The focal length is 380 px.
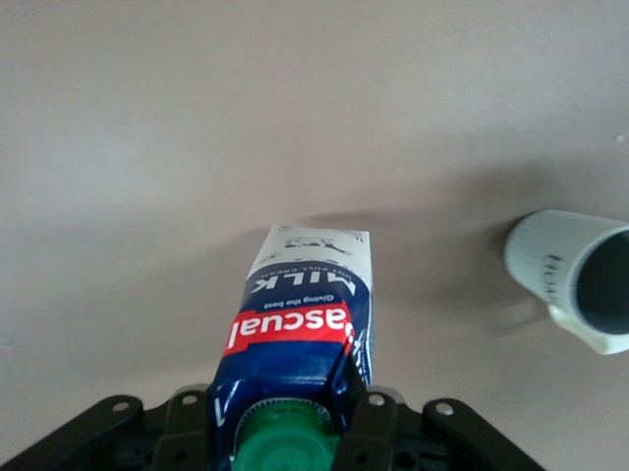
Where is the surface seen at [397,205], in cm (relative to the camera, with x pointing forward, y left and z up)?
(34.4, -7.2, 3.1)

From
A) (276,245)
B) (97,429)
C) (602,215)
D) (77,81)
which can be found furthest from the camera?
(602,215)

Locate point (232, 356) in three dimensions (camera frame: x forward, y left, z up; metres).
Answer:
(0.132, 0.030, -0.041)

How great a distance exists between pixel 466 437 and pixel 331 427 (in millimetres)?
43

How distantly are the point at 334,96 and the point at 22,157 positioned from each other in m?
0.277

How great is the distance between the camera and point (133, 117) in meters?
0.324

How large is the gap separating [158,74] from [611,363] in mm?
510

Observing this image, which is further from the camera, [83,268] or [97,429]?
[83,268]

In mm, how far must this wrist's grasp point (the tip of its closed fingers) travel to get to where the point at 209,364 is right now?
239

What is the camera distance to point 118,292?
35.7 cm

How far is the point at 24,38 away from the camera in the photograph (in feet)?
1.016

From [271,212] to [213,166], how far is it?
0.065m

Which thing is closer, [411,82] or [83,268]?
[411,82]

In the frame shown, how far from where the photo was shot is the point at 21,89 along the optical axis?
0.318 meters

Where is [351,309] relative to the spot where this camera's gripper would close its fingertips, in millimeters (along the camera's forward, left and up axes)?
(-7, -24, 33)

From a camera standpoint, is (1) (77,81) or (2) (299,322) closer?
(2) (299,322)

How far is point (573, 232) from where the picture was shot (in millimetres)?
281

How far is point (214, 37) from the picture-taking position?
12.28 inches

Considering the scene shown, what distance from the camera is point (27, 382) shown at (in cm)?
37.6

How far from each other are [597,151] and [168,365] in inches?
17.62

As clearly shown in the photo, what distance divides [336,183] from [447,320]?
17.1 cm

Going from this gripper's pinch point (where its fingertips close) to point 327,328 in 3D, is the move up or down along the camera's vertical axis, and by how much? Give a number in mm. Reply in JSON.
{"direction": "up", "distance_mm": 30}

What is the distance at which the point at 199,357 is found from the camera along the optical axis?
1.223 feet

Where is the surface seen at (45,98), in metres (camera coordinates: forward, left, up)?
(0.320, 0.230, 0.120)

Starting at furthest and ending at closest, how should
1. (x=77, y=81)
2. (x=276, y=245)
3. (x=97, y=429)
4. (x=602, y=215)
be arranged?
(x=602, y=215) > (x=77, y=81) > (x=276, y=245) > (x=97, y=429)

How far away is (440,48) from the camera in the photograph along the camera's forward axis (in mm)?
317

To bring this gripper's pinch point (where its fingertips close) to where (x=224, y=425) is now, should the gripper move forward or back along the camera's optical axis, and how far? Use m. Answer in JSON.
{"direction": "back", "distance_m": 0.043}
